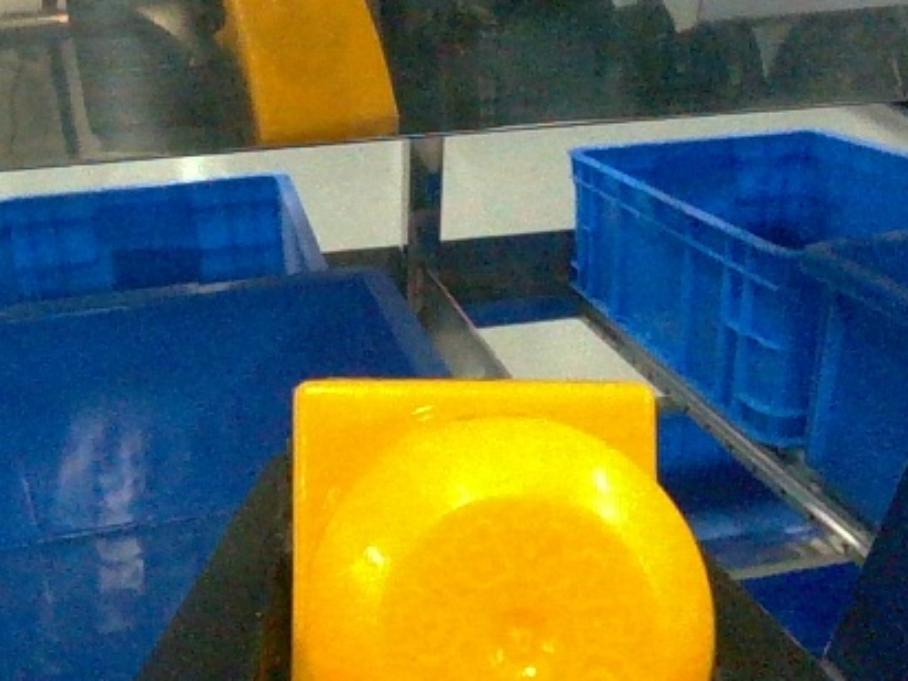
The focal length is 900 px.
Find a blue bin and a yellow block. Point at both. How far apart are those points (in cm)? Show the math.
Blue bin: at (53, 472), depth ≈ 58.7 cm
Yellow block: at (496, 613), depth ≈ 6.3 cm
Difference in the image plane ≈ 23.0 cm
Depth difference = 58.7 − 6.3 = 52.4 cm
Straight-line distance = √(difference in the image plane² + depth difference²) = √(23.0² + 52.4²) = 57.2 cm
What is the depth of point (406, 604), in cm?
6.4
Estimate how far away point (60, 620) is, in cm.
53.8
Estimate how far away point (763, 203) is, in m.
1.063
